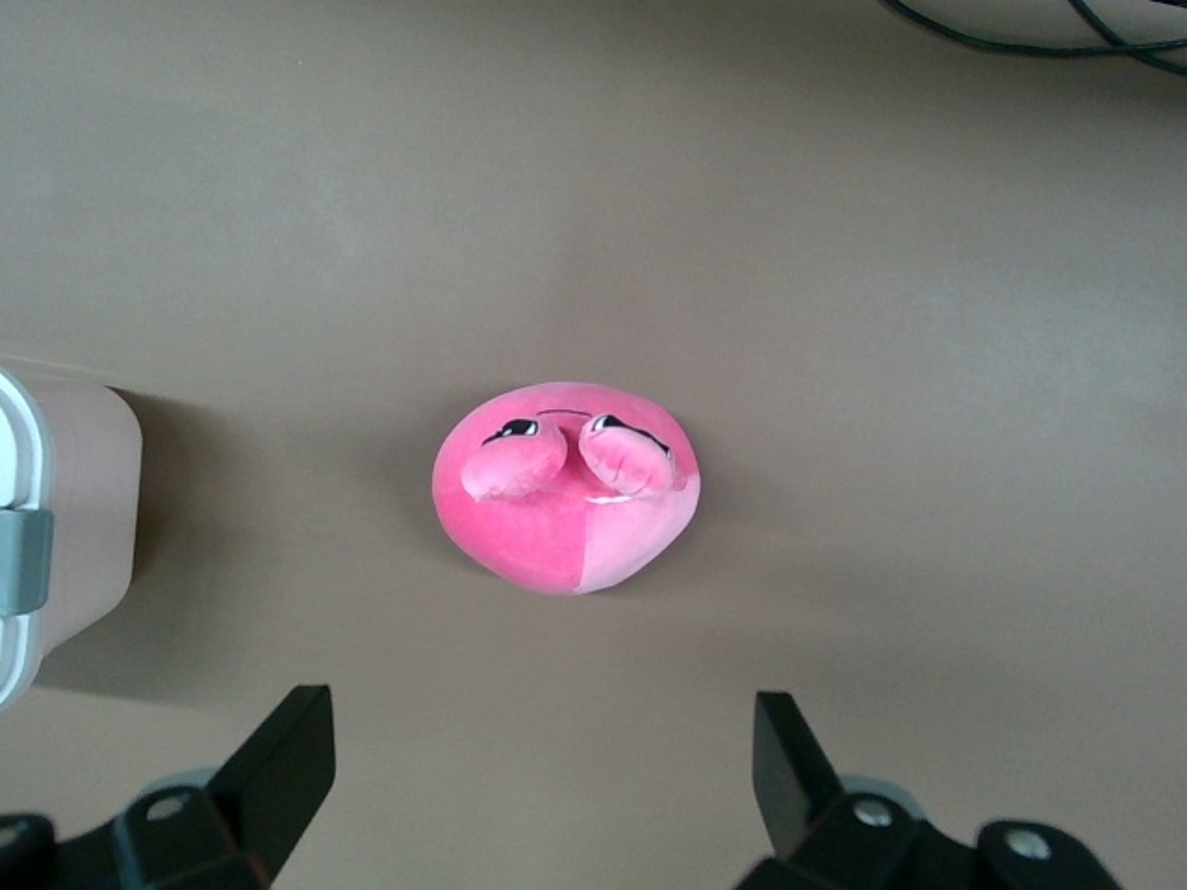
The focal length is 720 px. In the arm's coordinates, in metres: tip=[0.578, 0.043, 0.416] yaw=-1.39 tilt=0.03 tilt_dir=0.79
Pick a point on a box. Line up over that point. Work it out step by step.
Box: pixel (47, 538)
Going straight down, the gripper lands at: (583, 510)
Gap right in the image ≈ -0.330 m
Gap up in the image ≈ -0.015 m
Image right, in the arm's axes = (cos(yaw), sin(yaw)) = (cos(-1.39), sin(-1.39)) = (0.180, -0.984)
Image up, in the arm's axes = (-sin(yaw), cos(yaw)) = (0.984, 0.180)
Move = gap right × image right + gap up × image up = -0.330 × (0.180, -0.984) + (-0.015) × (0.984, 0.180) = (-0.074, 0.322) m
New position = tip + move = (0.578, 0.043) + (-0.074, 0.322) = (0.504, 0.365) m
Length of the move = √((-0.074)² + 0.322²) = 0.330 m
Lined up to begin with (within 0.02 m)? 0.330 ≥ 0.02, so no
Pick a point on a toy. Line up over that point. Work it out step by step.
Toy: pixel (566, 484)
Going straight down, the gripper lands at: (583, 510)
Gap right in the image ≈ -0.009 m
Gap up in the image ≈ 0.016 m
Image right, in the arm's axes = (cos(yaw), sin(yaw)) = (cos(-1.39), sin(-1.39)) = (0.180, -0.984)
Image up, in the arm's axes = (-sin(yaw), cos(yaw)) = (0.984, 0.180)
Move = gap right × image right + gap up × image up = -0.009 × (0.180, -0.984) + 0.016 × (0.984, 0.180) = (0.014, 0.012) m
New position = tip + move = (0.578, 0.043) + (0.014, 0.012) = (0.592, 0.055) m
Length of the move = √(0.014² + 0.012²) = 0.018 m
Lined up to begin with (within 0.02 m)? 0.018 < 0.02, so yes
